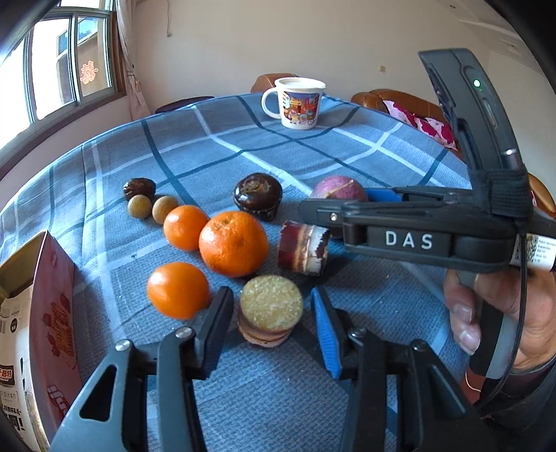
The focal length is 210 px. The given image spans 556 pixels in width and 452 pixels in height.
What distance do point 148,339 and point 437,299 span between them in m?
0.21

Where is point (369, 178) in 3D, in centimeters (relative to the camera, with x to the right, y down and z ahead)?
(12.8, -7.9, 25.1)

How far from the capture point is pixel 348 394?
0.09 metres

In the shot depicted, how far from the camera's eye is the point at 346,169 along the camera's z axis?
266 mm

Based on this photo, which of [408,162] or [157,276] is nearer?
[157,276]

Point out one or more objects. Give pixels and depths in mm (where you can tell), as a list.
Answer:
- dark water chestnut (257, 194)
- dark date (139, 187): 186 mm
- open red tin box (52, 295)

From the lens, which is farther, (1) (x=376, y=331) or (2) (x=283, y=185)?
(2) (x=283, y=185)

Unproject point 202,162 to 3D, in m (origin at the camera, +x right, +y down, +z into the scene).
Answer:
(-0.095, -0.104, 0.269)

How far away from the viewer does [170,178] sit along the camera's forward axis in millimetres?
243

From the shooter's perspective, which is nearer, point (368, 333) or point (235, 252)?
point (368, 333)

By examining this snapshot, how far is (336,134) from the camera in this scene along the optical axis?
35.6 centimetres

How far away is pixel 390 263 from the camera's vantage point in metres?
0.15

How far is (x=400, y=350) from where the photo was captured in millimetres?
65

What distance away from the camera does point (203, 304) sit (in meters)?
0.11

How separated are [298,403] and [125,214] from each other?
0.773 feet

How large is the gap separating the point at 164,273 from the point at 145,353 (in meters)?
0.05

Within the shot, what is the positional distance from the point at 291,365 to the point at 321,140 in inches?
13.70

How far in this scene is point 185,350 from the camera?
67mm
